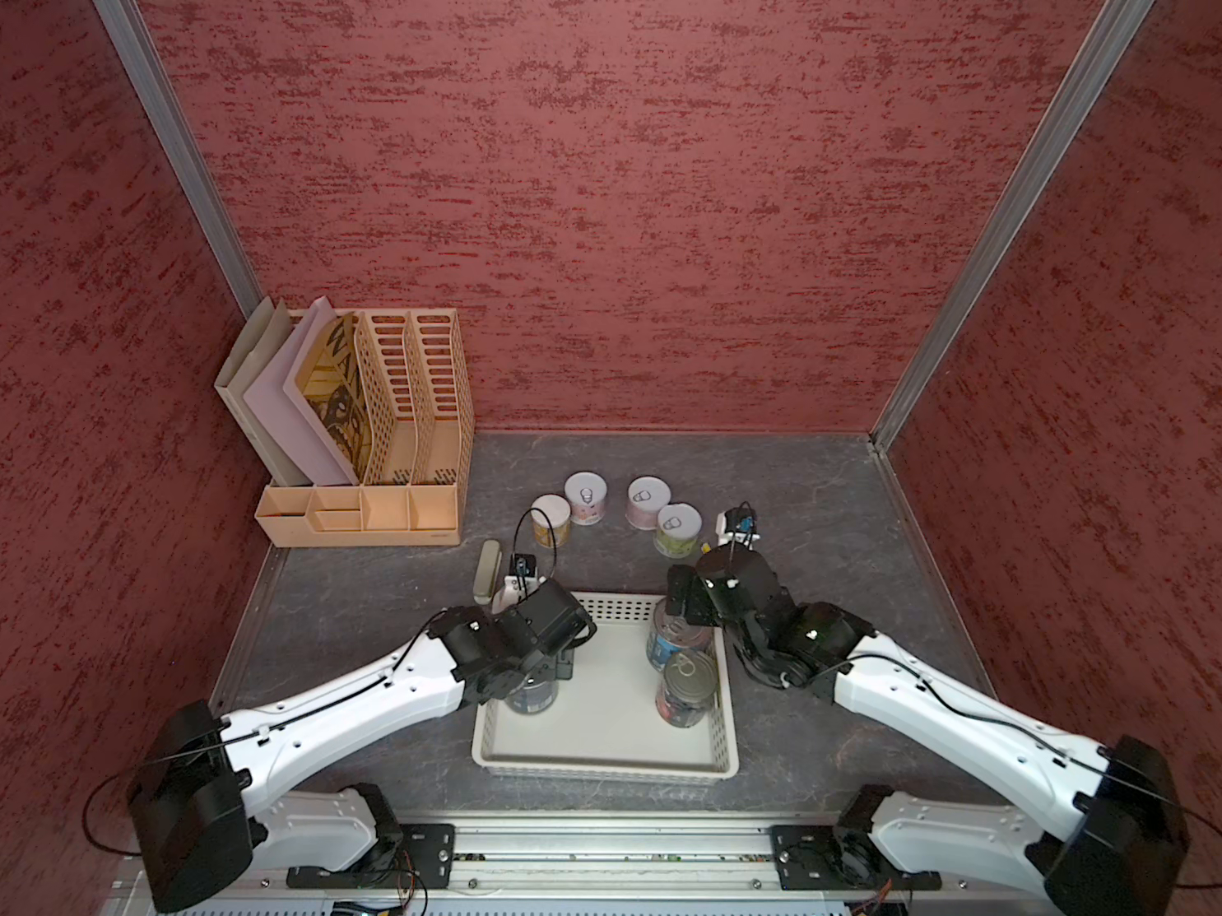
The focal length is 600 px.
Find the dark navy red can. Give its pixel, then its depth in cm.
(689, 690), 79.2 cm
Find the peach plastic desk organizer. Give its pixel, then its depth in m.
(360, 425), 1.078 m
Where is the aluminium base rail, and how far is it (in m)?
(490, 878), 0.745 m
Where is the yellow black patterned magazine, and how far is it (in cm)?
(333, 381), 100.8 cm
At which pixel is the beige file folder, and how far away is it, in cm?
(271, 327), 96.0 cm
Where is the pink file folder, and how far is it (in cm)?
(267, 392), 90.0 cm
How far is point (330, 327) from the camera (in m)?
1.004
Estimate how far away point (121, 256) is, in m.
0.742
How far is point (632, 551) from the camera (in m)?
1.055
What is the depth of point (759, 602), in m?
0.587
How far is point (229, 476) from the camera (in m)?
0.974
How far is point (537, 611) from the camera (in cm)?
60.0
